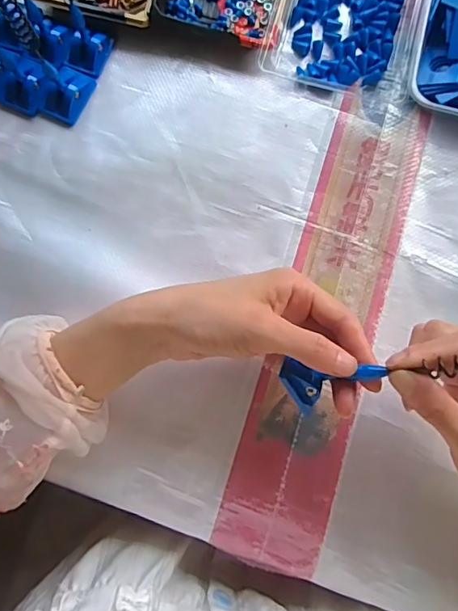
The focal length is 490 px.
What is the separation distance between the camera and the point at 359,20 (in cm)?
39.0

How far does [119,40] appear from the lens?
1.293 feet

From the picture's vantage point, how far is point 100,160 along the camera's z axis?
1.271 ft

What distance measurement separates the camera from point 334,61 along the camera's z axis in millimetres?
389

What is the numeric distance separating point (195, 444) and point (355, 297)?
16.4 cm

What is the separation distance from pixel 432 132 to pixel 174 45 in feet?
0.76

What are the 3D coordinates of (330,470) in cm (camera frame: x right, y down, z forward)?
(7.2, 11.3, 36.9)

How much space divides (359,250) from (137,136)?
203 mm

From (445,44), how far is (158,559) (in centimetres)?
45.5

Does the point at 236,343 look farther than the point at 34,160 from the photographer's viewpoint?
No

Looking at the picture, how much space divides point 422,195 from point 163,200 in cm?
20.8

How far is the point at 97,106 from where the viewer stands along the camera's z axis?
39.6 cm

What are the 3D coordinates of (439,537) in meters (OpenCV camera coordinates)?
(0.148, 0.160, 0.375)

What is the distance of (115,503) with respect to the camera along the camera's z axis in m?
0.37

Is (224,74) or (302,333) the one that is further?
(224,74)

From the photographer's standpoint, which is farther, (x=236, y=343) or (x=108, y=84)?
(x=108, y=84)

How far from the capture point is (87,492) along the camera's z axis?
0.37 meters

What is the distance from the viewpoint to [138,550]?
39.2cm

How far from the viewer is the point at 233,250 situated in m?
0.38

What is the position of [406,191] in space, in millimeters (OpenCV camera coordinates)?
(142, -93, 384)

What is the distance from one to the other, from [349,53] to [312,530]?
371mm
